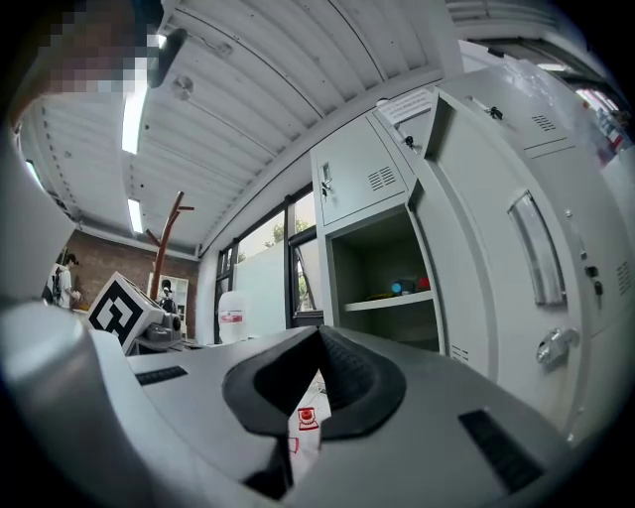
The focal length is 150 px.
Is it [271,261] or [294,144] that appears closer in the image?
[294,144]

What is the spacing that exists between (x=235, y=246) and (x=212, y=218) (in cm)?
73.3

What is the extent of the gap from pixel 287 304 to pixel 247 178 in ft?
5.857

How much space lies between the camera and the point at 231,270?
8.854ft

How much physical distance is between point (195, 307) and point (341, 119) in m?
4.892

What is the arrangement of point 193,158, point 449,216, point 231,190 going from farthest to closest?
1. point 231,190
2. point 193,158
3. point 449,216

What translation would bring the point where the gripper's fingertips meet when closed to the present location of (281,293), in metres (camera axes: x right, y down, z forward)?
(-0.429, 0.426, 1.572)

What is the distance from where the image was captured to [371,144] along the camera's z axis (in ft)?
1.383

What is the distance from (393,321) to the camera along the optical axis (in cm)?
60.9

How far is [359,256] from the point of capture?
684mm

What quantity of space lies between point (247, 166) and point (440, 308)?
226.7 cm

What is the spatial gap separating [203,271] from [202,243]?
2.473 ft

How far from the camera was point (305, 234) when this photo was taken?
155.3 cm

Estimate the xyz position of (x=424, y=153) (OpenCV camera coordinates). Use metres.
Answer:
(0.166, -0.156, 0.182)

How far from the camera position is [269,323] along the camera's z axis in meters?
1.699

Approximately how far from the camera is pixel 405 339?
552 millimetres

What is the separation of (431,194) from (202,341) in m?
4.383

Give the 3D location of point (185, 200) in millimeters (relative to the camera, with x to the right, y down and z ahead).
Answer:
(-2302, -881, 1997)

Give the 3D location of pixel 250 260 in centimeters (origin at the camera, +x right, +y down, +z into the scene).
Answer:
(-112.4, 13.9, 233.6)

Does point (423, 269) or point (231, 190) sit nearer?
point (423, 269)

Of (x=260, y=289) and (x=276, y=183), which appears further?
(x=260, y=289)

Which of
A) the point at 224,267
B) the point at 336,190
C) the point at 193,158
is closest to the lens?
the point at 336,190

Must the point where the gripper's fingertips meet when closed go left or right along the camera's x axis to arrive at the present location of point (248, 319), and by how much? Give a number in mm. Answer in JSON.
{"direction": "left", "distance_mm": 642}

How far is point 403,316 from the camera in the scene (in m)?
0.589

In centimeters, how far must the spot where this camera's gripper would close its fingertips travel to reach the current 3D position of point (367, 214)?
34.1

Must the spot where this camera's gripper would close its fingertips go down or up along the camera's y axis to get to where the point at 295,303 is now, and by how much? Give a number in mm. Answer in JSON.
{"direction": "down", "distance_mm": 464}

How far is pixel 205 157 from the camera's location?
1.435m
